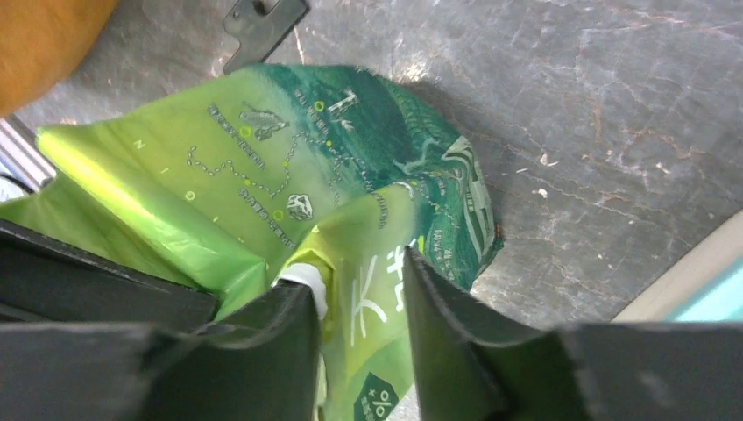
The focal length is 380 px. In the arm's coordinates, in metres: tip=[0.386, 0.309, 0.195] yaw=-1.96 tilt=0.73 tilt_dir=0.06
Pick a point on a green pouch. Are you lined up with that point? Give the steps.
Green pouch: at (293, 164)
Going straight down, the gripper lands at: (364, 256)
Offset right in the picture ~ -0.048 m
Offset up in the picture ~ 0.032 m
Picture right, in the arm's axes = (cos(yaw), sin(yaw)) = (cos(-1.96), sin(-1.96)) = (-0.379, -0.925)
Picture up, in the arm's axes = (-sin(yaw), cos(yaw)) = (0.925, -0.379)
Move = offset right * picture right + offset up * picture up = -0.048 * (-0.379, -0.925) + 0.032 * (0.925, -0.379) = (0.048, 0.032) m
Target = tip + move = (0.386, 0.309) + (0.048, 0.032) = (0.434, 0.341) m
Length of the move = sqrt(0.048**2 + 0.032**2) = 0.058 m
Lined up (within 0.02 m)? 0.058 >= 0.02, so no
